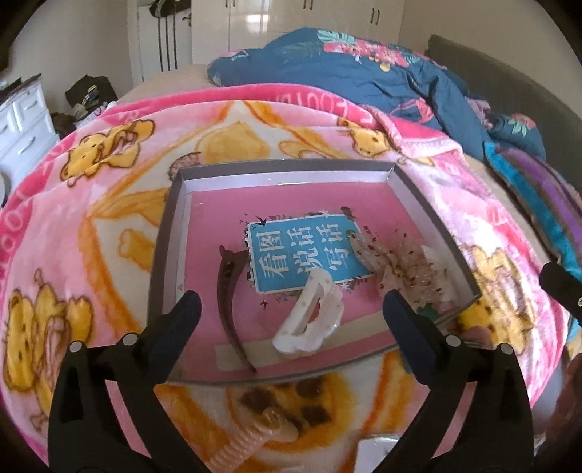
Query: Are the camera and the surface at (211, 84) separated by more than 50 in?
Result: No.
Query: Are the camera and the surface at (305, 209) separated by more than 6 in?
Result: Yes.
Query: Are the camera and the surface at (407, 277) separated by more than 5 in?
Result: Yes.
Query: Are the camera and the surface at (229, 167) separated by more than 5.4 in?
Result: Yes.
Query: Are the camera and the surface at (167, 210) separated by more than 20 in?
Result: No.
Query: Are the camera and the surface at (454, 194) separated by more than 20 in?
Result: No.
